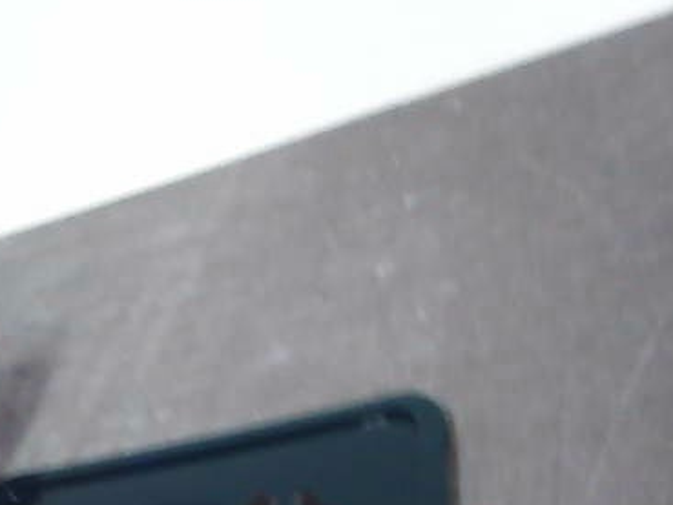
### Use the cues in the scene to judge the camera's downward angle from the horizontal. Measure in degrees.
27 deg

